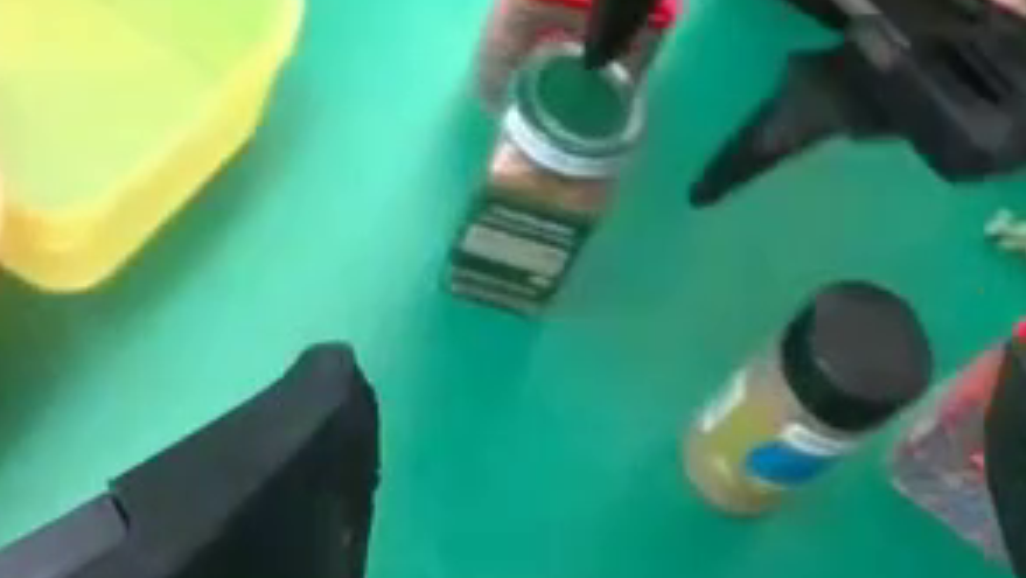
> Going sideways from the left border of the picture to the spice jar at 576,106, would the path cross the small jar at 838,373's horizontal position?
no
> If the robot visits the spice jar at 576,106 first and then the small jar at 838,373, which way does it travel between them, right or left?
right
